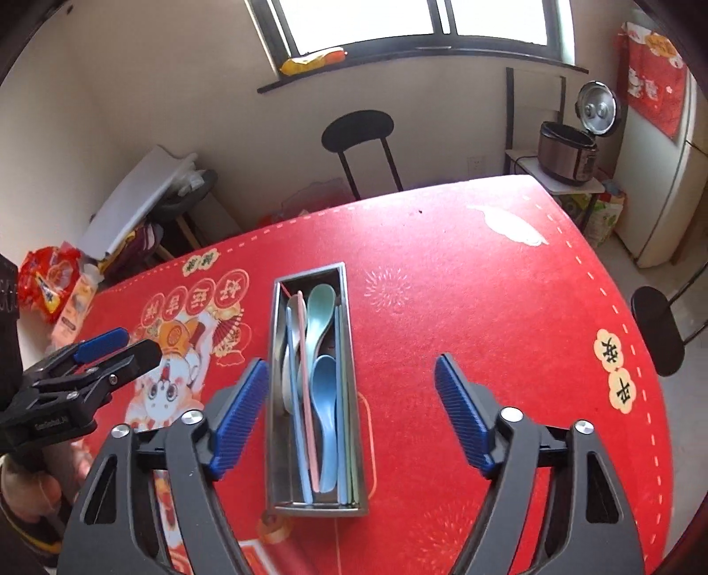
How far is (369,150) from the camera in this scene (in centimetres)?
107.6

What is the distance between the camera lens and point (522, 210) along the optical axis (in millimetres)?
380

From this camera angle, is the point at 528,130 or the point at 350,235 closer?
the point at 350,235

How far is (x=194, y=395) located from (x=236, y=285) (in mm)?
196

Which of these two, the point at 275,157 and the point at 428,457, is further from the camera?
the point at 275,157

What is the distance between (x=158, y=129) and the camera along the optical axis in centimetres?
84.2

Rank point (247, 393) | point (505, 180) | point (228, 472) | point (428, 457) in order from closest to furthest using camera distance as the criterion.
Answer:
point (247, 393) → point (428, 457) → point (228, 472) → point (505, 180)

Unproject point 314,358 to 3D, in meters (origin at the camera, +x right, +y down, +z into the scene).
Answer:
(-0.039, 0.071, 0.297)

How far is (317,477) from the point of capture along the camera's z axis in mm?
229

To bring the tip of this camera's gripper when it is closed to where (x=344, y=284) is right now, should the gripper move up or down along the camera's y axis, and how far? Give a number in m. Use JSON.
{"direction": "up", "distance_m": 0.049}

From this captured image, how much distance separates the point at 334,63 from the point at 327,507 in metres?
1.189

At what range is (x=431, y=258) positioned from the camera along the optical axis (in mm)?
369

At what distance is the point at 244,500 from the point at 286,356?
0.614 feet

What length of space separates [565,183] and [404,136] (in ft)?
2.419

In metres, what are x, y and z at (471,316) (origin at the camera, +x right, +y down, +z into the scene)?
(0.146, 0.026, 0.304)

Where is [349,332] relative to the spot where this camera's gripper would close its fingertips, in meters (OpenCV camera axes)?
(0.000, 0.004, 0.158)

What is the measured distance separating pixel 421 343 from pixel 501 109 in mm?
1230

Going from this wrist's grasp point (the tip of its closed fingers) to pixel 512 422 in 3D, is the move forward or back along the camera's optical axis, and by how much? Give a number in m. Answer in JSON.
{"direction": "back", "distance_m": 0.062}

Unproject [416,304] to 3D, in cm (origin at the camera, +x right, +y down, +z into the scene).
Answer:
(8.3, 1.3, 33.4)

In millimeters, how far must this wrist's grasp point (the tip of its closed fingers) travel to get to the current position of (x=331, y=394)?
165

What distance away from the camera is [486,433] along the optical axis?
2.63 inches

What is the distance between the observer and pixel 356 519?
7.97 inches

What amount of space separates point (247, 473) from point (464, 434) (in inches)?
11.17

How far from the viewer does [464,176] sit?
1199 millimetres

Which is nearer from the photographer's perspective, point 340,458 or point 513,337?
point 340,458

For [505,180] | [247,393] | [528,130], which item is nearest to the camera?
[247,393]

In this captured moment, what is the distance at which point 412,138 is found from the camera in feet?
3.403
